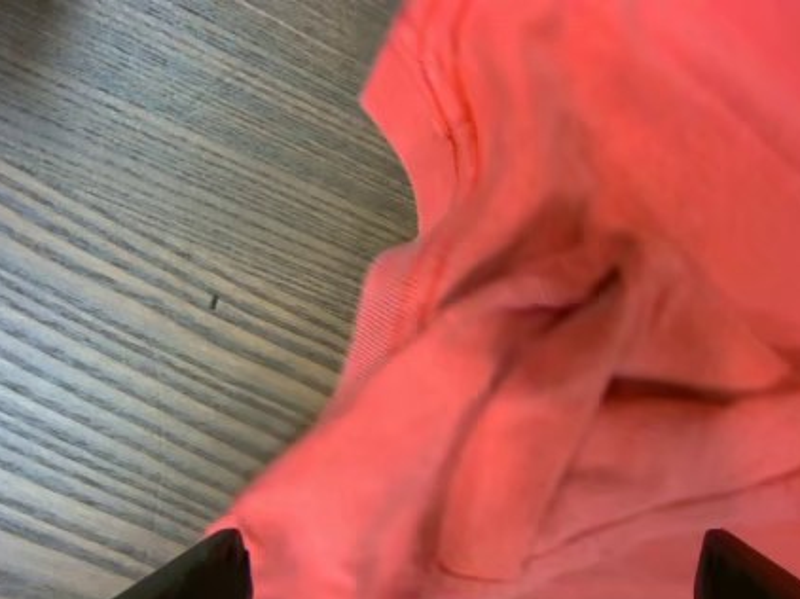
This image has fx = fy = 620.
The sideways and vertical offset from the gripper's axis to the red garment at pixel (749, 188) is 82 mm right and 33 mm up.
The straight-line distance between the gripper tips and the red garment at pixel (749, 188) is 144 mm.
